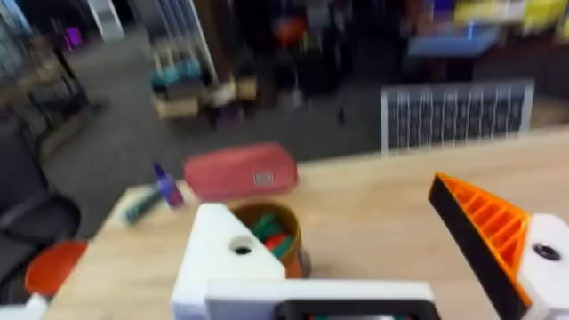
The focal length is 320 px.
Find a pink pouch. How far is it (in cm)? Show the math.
Pixel: (240, 171)
Endpoints: (185, 180), (295, 164)
Apparent size = sqrt((295 - 185)^2 + (180 - 164)^2) = 111 px
Real size: about 23.3 cm
Distance = focal length * real size / apparent size = 320 * 23.3 / 111 = 67.2 cm
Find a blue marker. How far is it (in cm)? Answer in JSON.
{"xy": [164, 185], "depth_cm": 68.0}
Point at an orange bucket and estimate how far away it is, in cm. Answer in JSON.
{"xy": [270, 233], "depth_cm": 47.6}
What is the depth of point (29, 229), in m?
1.198
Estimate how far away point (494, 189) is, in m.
0.532
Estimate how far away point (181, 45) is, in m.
3.277
